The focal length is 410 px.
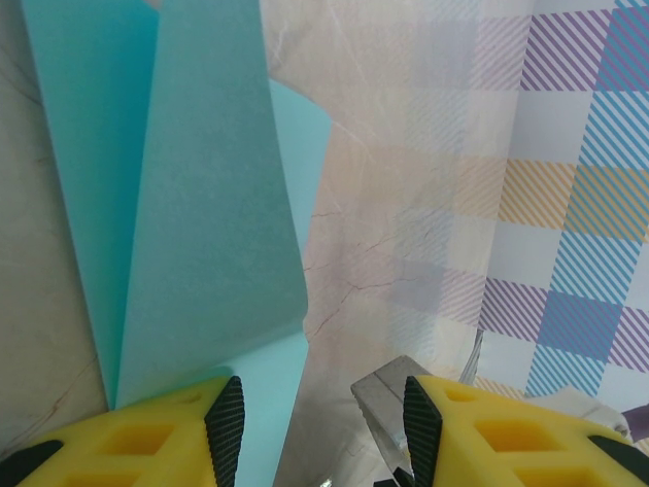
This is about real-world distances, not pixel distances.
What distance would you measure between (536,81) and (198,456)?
58.1cm

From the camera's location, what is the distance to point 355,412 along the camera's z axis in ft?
0.640

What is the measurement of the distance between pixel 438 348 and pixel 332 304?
228 millimetres

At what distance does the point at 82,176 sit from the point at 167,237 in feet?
0.065

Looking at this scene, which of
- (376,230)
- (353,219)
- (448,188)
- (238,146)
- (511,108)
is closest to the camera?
(238,146)

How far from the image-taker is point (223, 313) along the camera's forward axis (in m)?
0.096

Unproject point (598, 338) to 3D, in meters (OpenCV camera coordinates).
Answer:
(0.376, 0.130, 0.556)

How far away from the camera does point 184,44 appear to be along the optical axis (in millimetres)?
73

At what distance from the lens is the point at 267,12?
0.297ft

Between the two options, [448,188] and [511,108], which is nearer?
[448,188]

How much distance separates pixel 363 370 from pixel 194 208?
5.38 inches

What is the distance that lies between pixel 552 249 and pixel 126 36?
59.9 centimetres

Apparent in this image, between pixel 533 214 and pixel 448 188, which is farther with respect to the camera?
pixel 533 214

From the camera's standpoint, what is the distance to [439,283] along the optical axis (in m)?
0.297

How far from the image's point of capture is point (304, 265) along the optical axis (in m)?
0.126

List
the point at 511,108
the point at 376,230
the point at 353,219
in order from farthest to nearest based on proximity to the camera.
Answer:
1. the point at 511,108
2. the point at 376,230
3. the point at 353,219

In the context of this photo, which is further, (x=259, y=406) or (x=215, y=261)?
(x=259, y=406)

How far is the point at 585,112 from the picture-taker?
0.493m

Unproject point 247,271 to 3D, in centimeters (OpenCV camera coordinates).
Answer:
(-1.9, 0.7, 10.1)

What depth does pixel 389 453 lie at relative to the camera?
12.4cm

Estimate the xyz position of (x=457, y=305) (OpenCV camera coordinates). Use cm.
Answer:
(12.7, 5.9, 38.6)

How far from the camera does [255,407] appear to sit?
120mm
